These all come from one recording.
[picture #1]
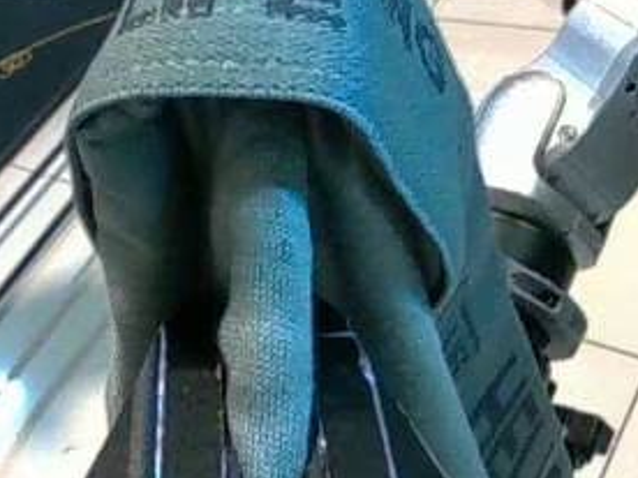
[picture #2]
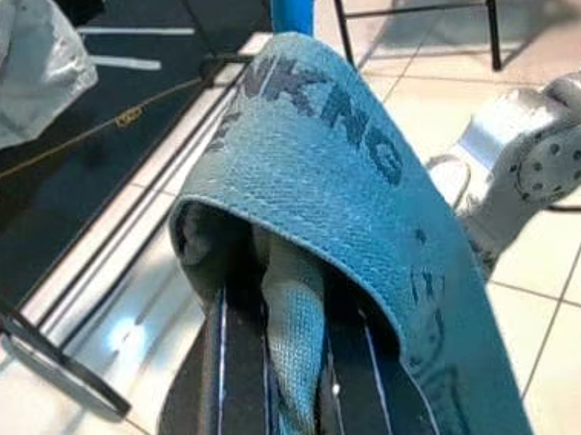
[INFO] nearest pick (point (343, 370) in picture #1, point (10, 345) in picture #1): Point (343, 370) in picture #1
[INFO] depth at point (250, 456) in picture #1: 7.6 centimetres
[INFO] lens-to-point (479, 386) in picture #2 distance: 13.6 centimetres
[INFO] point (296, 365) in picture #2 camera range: 7.6 centimetres
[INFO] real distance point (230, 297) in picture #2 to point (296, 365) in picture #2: 1.4 centimetres
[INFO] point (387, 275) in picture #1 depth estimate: 10.1 centimetres
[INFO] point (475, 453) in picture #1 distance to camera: 11.2 centimetres
